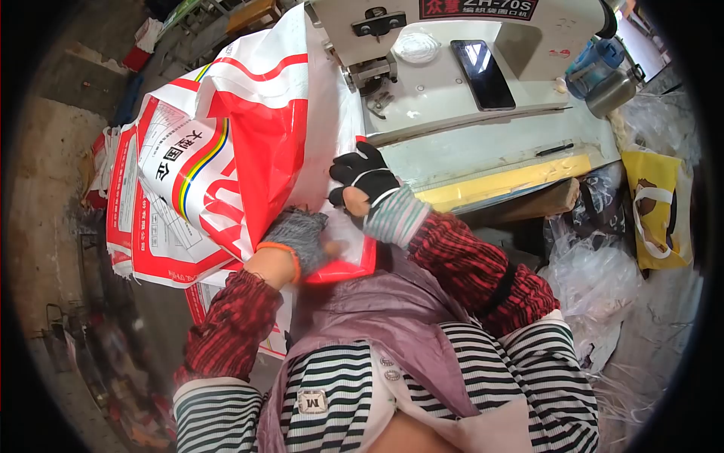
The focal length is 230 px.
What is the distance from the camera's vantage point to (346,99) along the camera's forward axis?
1.214ft

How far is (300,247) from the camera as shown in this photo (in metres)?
0.277

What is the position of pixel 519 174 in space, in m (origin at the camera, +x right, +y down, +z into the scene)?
(0.307, -0.085, 0.353)

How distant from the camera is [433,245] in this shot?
0.828 ft

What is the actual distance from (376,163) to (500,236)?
985 millimetres

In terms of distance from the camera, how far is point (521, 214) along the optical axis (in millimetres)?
560

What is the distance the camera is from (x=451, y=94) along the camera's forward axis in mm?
334

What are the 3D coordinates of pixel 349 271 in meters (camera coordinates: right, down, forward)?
(-0.010, 0.071, 0.308)

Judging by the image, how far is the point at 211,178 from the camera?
0.962 feet

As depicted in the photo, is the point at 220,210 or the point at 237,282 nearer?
the point at 237,282

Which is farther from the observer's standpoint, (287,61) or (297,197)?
(297,197)

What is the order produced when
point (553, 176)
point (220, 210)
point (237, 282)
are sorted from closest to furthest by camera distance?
point (237, 282) < point (220, 210) < point (553, 176)

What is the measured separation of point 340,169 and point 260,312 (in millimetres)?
212

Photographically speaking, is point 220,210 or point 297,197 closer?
point 220,210

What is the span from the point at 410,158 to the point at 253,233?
0.951 ft

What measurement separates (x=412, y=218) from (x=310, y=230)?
13.2 cm

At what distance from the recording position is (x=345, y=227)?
371 millimetres

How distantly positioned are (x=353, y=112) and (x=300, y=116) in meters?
0.129

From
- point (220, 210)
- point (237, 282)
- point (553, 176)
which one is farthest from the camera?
point (553, 176)

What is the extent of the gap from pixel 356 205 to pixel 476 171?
245 millimetres

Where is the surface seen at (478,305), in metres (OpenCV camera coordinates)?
(0.150, 0.106, 0.242)

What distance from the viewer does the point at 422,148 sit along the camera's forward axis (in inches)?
15.50

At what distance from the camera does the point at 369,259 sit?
13.02 inches
